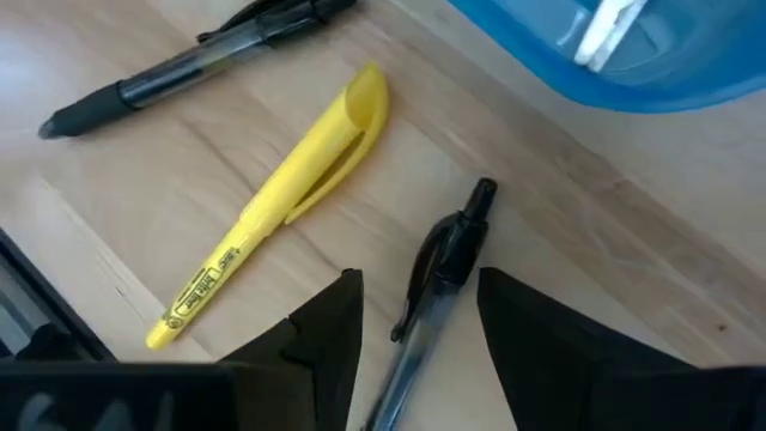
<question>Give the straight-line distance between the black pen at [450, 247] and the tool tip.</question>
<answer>1.3 centimetres</answer>
